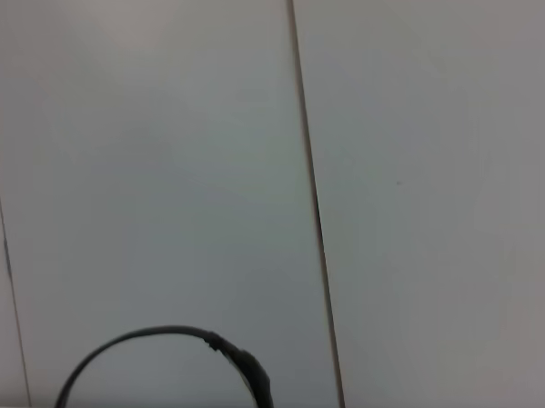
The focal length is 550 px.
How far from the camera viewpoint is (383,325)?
51.1 centimetres

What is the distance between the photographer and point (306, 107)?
512 mm

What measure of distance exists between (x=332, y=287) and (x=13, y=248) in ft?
1.254

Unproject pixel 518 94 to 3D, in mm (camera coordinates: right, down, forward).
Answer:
(199, -89, 453)

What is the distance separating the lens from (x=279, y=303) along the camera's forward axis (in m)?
0.544

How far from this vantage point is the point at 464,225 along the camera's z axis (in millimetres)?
478

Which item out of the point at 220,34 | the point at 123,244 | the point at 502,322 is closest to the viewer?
the point at 502,322

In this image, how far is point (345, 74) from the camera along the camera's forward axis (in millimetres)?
497

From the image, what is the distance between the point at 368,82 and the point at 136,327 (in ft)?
1.169

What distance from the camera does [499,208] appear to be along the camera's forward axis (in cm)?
46.7

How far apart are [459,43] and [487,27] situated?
0.024 meters

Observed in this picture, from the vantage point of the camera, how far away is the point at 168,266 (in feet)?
1.908

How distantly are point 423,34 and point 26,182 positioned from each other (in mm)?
452

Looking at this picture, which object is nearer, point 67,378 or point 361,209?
point 361,209

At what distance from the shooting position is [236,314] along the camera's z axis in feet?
1.842

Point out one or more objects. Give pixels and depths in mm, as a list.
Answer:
- pale panelled wall (411, 173): 487 mm

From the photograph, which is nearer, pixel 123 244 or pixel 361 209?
pixel 361 209

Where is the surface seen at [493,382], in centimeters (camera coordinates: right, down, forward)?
(19.2, 15.5, 48.3)
